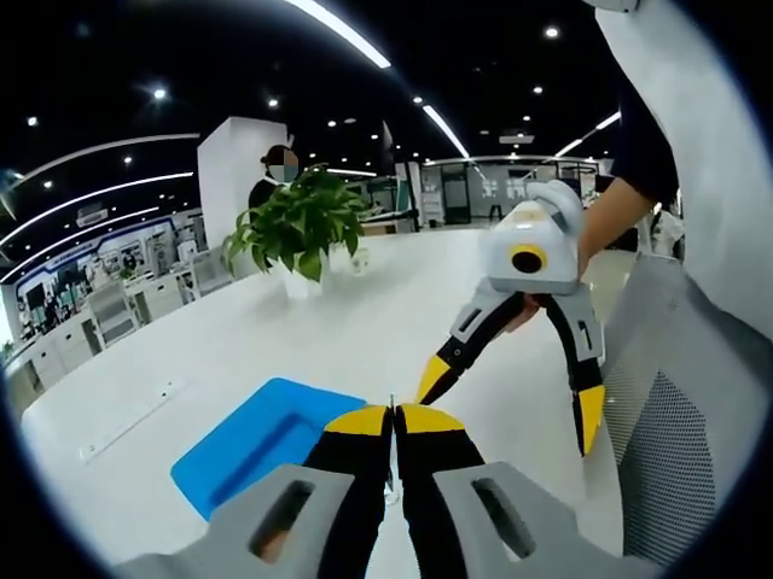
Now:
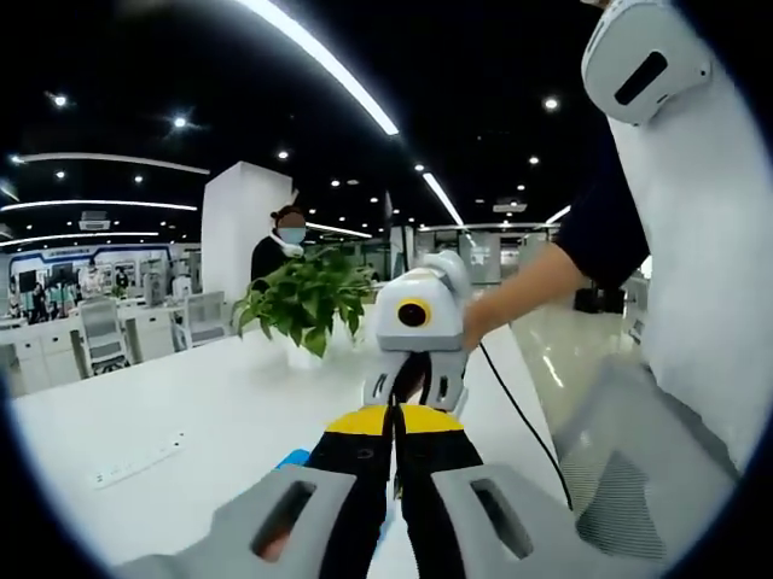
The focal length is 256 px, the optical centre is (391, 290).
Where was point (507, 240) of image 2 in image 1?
[516, 173]
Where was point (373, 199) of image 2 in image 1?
[374, 136]
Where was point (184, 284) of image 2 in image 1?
[188, 247]
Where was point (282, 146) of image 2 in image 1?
[270, 95]
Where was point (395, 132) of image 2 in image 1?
[387, 64]
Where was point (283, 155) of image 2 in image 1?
[273, 103]
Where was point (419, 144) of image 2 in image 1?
[415, 76]
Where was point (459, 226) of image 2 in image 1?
[465, 158]
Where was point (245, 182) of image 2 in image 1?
[237, 136]
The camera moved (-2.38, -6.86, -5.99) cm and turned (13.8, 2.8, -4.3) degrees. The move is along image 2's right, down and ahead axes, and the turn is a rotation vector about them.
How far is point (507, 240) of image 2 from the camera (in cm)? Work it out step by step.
Match in image 1: (516, 173)
Lens distortion: too large to triangulate
Depth by eye: about 535.1 cm
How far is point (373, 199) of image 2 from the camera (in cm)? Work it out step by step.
Match in image 1: (374, 136)
Lens distortion: too large to triangulate
Depth by eye: about 524.8 cm
